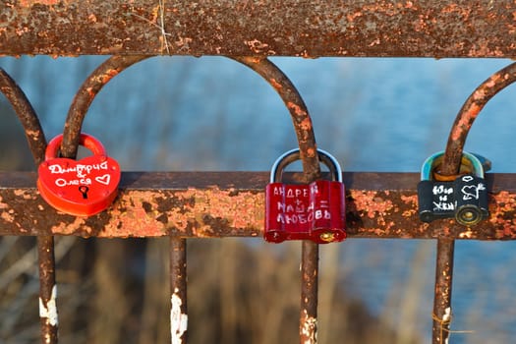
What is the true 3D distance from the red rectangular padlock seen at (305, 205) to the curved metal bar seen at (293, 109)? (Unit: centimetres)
7.9 cm

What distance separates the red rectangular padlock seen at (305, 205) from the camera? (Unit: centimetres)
93.9 cm

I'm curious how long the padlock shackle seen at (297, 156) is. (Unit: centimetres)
5.3 cm

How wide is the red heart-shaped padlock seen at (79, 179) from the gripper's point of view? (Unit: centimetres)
6.5 cm

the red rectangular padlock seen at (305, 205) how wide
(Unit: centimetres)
6.2 cm

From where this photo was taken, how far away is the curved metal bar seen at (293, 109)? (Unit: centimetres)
91.8 cm

